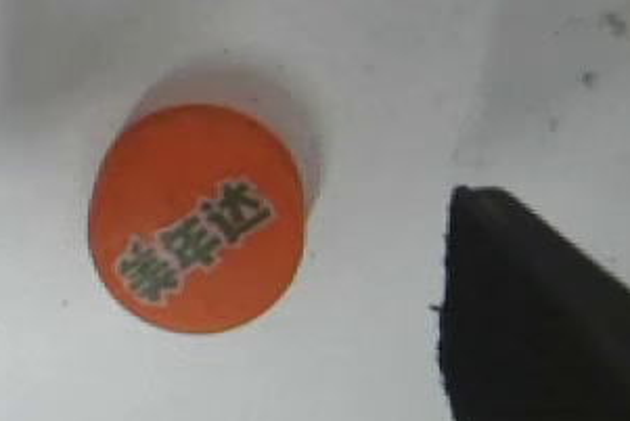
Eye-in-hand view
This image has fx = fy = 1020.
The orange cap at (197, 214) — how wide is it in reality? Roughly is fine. Roughly 3 cm.
